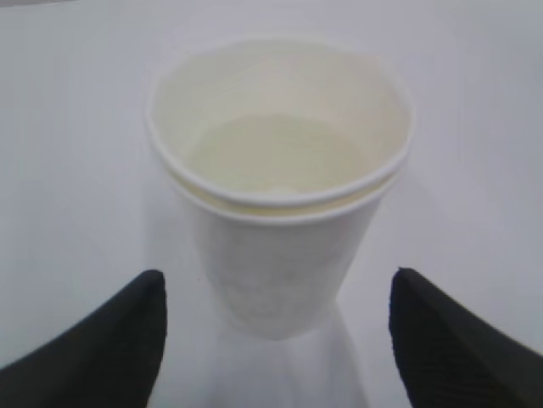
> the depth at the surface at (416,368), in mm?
103 millimeters.
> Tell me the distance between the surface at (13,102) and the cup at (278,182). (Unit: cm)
20.6 centimeters.
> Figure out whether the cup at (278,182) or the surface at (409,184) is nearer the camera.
The cup at (278,182).
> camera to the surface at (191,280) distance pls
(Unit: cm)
18.0 centimeters.
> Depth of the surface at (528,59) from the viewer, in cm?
31.3 centimeters.
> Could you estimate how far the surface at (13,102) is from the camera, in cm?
27.3 centimeters.
